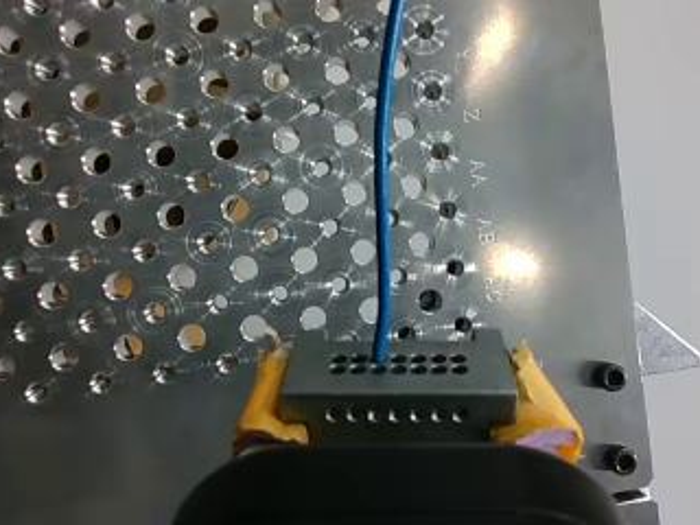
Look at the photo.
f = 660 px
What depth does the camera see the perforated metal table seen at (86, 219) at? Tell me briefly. Measured from the camera, the perforated metal table seen at (86, 219) is 22 cm away.
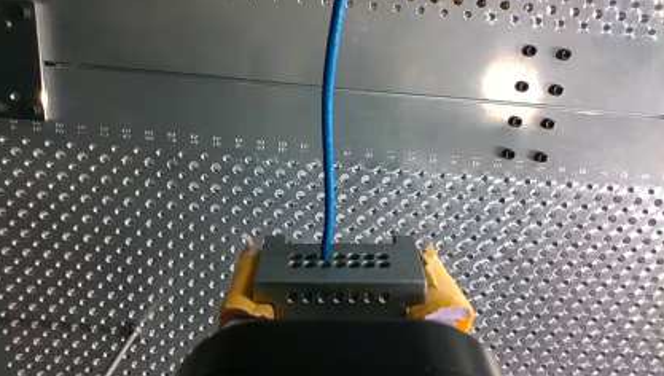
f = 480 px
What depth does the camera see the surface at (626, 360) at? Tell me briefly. Measured from the camera, the surface at (626, 360) is 51 cm away.
